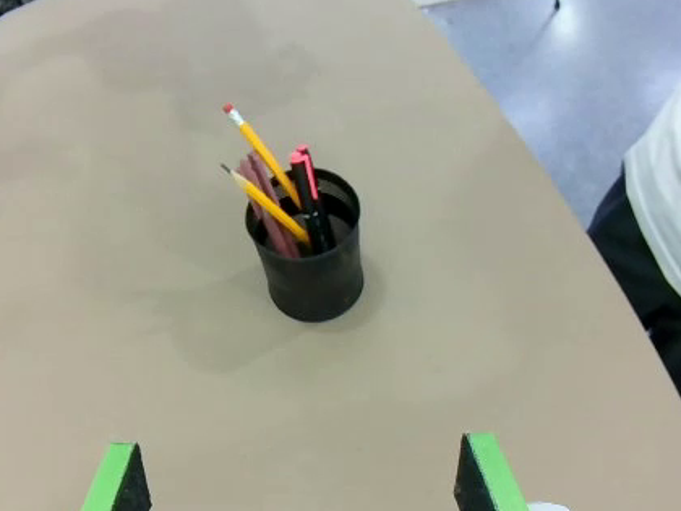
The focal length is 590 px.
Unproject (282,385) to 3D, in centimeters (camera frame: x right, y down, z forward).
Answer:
(-4.5, 10.2, 45.3)

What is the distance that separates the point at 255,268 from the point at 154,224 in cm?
11.7

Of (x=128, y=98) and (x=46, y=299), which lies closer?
(x=46, y=299)

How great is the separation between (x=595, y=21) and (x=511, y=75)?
1.946 feet

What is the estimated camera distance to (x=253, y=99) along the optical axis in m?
0.632

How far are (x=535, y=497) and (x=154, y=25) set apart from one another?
71.4 cm

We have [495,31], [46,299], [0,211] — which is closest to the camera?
[46,299]

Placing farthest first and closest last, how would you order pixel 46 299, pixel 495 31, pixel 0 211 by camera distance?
pixel 495 31 > pixel 0 211 > pixel 46 299

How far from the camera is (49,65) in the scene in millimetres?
710

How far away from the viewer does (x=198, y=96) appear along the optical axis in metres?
0.643

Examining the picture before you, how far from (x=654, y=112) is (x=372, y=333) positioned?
6.275 feet

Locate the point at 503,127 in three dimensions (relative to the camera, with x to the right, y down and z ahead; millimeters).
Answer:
(170, -133, 588)

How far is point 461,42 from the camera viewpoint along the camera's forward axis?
2.130 meters

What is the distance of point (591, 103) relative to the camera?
6.356 feet

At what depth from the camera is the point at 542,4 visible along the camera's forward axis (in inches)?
89.38

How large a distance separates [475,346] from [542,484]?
12.2cm

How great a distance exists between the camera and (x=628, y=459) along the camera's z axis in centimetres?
40.0

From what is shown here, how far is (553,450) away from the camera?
0.411 m

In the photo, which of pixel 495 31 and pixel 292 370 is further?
pixel 495 31

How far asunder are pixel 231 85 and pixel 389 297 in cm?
32.4

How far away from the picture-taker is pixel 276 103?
62.5 centimetres

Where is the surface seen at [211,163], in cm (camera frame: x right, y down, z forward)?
(-13.0, -9.5, 58.5)

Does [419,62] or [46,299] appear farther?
[419,62]
